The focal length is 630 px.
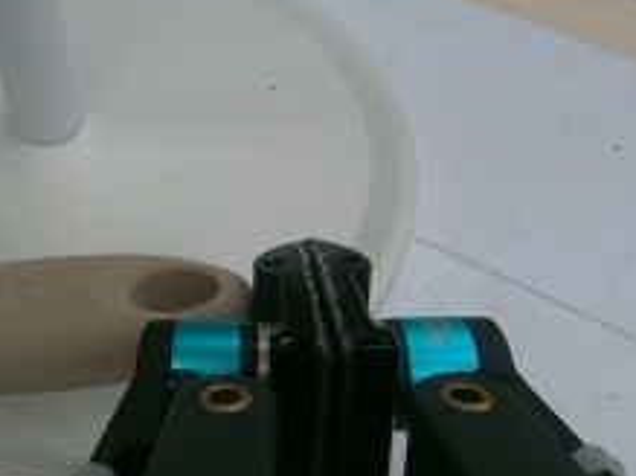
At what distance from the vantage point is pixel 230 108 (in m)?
0.188

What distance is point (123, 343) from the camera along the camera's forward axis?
9.0 cm

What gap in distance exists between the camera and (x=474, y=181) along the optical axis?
7.91 inches

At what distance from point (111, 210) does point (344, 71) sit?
91 mm

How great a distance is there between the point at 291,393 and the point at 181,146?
114 mm

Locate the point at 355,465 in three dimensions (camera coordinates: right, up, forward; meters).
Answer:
(0.004, -0.028, 0.076)

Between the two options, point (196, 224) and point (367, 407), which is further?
point (196, 224)

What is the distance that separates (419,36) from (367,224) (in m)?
0.111

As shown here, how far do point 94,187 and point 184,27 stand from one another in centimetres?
7.7

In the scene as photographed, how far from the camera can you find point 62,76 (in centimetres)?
15.6

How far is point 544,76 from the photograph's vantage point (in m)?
0.243

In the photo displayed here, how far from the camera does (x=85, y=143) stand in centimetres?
16.9

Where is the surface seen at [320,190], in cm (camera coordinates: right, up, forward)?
(0.0, 1.3, 17.2)

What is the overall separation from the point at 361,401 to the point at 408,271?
10.2cm

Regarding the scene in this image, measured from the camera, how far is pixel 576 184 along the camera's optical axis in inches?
8.18

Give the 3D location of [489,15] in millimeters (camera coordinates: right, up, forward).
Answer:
(66, 87, 264)

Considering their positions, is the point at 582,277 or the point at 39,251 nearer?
the point at 39,251

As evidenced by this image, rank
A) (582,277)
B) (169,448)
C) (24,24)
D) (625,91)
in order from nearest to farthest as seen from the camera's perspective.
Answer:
(169,448)
(24,24)
(582,277)
(625,91)

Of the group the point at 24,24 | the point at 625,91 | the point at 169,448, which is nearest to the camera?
the point at 169,448

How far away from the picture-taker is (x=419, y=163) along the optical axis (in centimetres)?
20.2

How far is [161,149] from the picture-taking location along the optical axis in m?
0.172

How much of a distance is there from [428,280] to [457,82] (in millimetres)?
90

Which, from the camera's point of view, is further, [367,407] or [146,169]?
[146,169]
